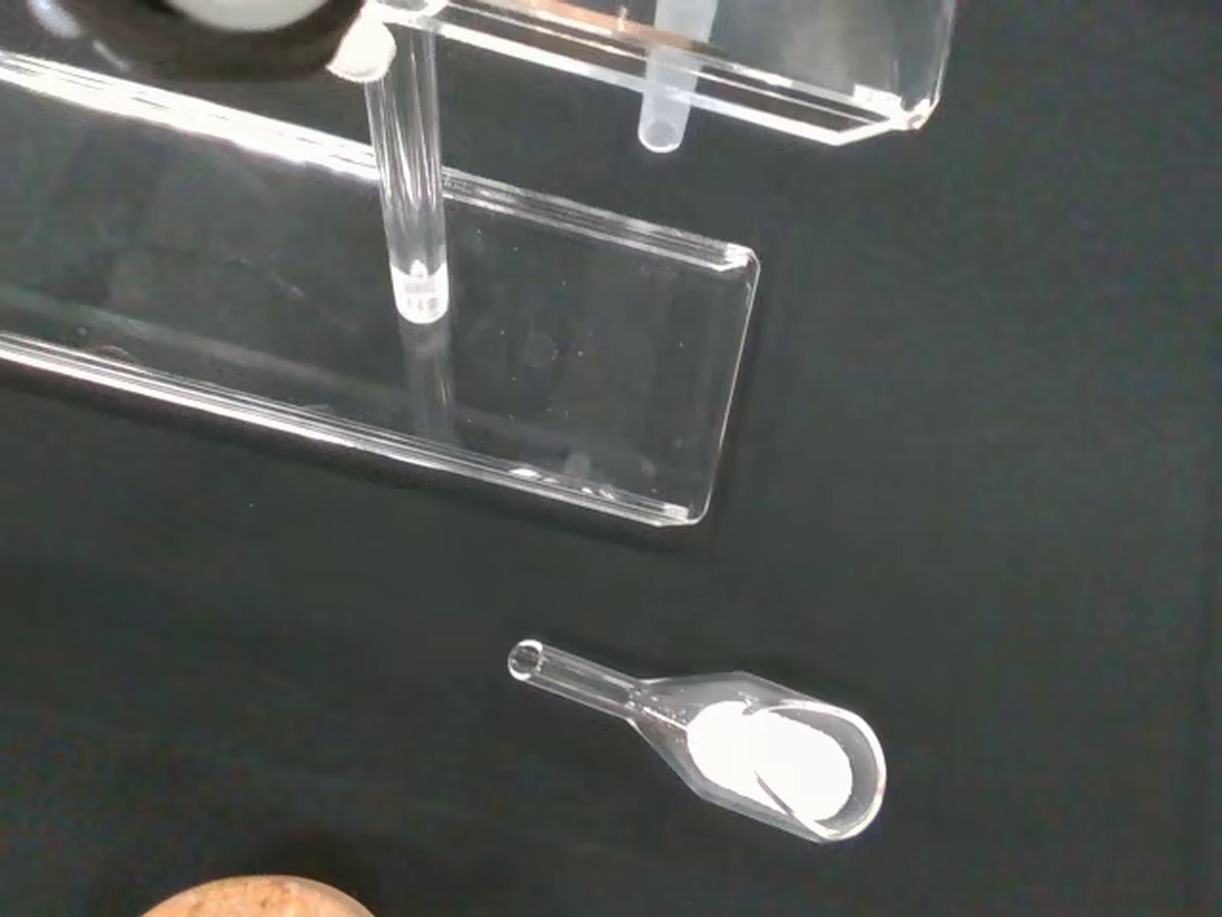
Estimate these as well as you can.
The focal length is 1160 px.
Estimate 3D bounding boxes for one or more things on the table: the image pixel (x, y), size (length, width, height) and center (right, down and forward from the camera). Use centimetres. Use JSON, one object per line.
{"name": "glass scoop", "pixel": [755, 747], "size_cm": [10.5, 3.4, 1.6], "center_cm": [2.3, 7.3, 31.9]}

